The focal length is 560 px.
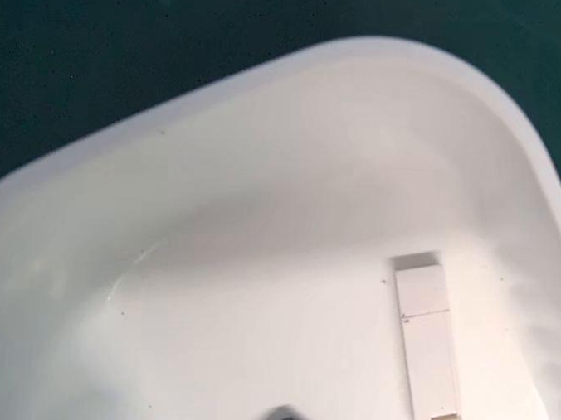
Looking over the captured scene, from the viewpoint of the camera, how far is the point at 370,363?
0.663ft

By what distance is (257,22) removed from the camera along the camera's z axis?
0.689 feet

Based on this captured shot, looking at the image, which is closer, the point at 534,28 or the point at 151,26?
the point at 534,28

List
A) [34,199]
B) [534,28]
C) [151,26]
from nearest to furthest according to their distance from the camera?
[34,199] → [534,28] → [151,26]

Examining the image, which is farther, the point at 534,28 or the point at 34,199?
the point at 534,28

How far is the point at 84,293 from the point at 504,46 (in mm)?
161

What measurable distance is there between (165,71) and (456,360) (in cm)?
13.9

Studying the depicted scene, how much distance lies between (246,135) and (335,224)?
50mm

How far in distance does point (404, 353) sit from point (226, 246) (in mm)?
71

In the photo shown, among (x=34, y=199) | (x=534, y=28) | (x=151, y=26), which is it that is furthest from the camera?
(x=151, y=26)

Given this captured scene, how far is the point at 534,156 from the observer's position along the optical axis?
130 millimetres

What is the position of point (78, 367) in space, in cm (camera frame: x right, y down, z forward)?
(-5.7, 4.6, 20.4)

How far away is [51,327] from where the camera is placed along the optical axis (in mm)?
196

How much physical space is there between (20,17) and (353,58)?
13.1 centimetres

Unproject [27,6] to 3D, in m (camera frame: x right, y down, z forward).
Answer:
(-0.075, -0.062, 0.223)

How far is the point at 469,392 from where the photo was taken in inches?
7.71

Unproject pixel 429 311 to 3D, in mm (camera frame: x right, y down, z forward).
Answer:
(52, 34, 194)

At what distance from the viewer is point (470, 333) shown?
0.640ft

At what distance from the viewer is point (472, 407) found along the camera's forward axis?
196 millimetres

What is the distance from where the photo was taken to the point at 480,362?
0.195 metres

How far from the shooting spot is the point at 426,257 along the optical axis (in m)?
0.197

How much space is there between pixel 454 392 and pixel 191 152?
116 millimetres
